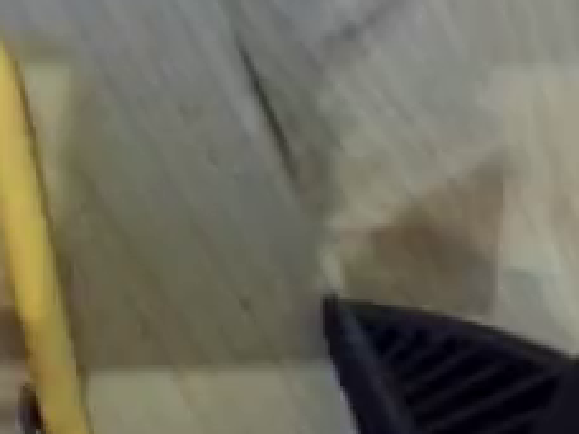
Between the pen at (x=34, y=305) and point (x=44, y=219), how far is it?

1.9 cm

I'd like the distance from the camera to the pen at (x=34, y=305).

19.6 cm

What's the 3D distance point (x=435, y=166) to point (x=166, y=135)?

6.0 cm

